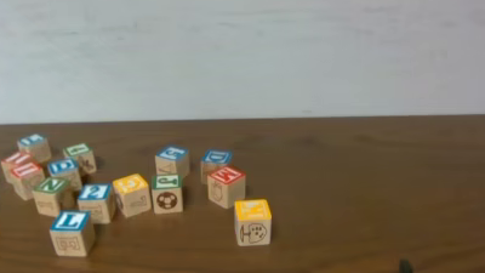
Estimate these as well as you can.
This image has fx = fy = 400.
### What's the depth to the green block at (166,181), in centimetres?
approx. 40.7 cm

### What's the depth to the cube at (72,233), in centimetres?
approx. 34.7 cm

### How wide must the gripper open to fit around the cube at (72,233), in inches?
approx. 1.5 in

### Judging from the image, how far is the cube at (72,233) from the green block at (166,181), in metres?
approx. 0.110 m

